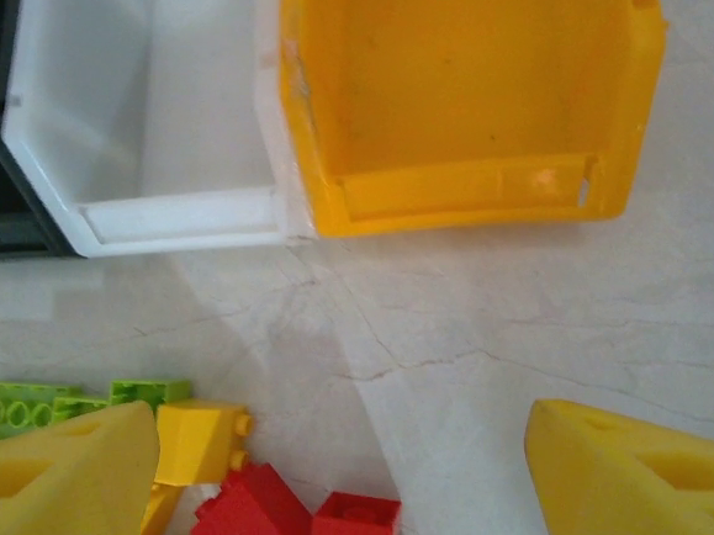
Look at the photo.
1. Suppose the image is mirrored so that its top and bottom trade places. Is the white container at x=133, y=131 then on the left or right side?
Options: left | right
left
2. Facing the lens head-on, would the orange bin at x=467, y=85 be off to your right or left?
Options: right | left
left
